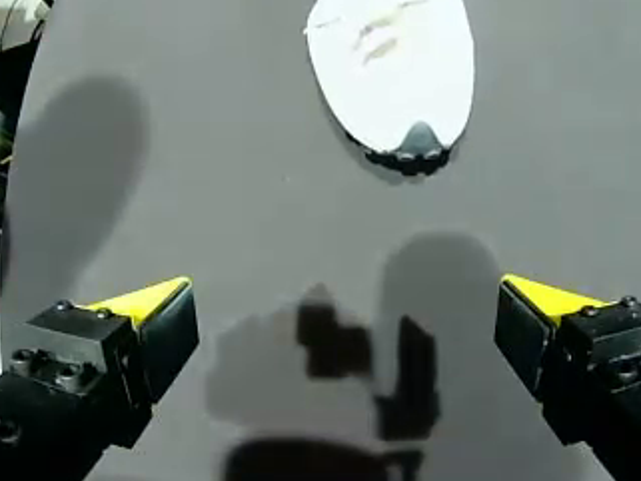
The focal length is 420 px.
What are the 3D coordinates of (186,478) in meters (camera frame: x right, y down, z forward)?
(-0.089, 0.167, 0.245)

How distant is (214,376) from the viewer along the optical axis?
0.841ft

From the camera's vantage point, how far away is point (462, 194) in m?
0.259

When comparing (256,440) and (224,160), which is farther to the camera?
(224,160)

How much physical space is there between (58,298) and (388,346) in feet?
0.775

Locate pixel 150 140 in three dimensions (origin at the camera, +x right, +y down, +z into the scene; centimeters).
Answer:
(-12.7, -6.8, 29.0)

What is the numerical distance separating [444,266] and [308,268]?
0.272ft

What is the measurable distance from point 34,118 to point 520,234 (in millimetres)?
401

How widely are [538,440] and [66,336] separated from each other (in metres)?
0.265

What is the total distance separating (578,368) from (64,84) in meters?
0.399

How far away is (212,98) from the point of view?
0.290m

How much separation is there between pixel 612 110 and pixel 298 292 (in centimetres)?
26.3

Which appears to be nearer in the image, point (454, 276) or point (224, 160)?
point (454, 276)

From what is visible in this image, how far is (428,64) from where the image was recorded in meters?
0.206

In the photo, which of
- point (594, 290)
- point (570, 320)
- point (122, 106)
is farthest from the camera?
point (122, 106)

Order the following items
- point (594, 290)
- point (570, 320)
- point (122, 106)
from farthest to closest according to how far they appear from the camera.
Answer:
point (122, 106) > point (594, 290) > point (570, 320)

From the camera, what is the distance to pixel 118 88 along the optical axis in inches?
11.89

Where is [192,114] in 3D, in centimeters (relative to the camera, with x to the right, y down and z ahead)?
(-9.5, -8.8, 29.0)

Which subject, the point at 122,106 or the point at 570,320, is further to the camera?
the point at 122,106

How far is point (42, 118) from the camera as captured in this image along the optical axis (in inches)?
12.07

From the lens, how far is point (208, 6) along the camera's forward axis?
1.007 ft

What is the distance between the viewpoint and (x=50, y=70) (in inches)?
12.41

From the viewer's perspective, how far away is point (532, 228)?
25.0 cm
